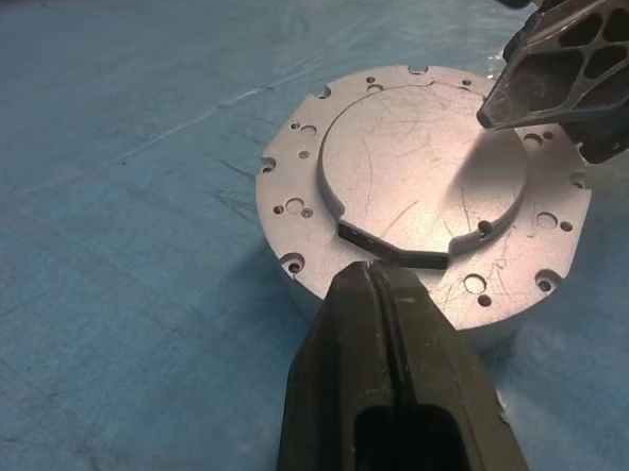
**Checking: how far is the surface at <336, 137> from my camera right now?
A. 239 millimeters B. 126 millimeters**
B. 126 millimeters

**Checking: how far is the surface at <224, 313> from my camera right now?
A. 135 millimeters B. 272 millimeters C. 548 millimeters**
A. 135 millimeters

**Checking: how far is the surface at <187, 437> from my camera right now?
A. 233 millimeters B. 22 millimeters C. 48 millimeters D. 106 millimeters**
D. 106 millimeters

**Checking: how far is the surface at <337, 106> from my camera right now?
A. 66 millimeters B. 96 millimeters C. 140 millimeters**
C. 140 millimeters

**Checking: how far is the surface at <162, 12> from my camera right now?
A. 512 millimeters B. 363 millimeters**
B. 363 millimeters

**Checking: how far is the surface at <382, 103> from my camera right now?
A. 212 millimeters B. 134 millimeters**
B. 134 millimeters

